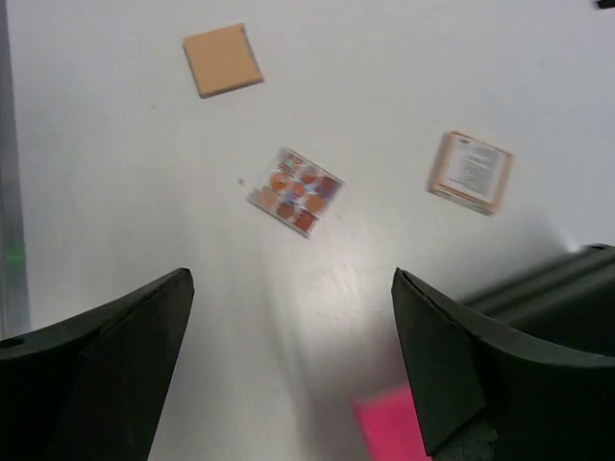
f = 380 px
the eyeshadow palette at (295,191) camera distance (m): 0.37
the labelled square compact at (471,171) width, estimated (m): 0.07
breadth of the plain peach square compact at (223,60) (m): 0.07
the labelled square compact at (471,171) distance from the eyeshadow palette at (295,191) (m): 0.18
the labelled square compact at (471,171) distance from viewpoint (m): 0.38
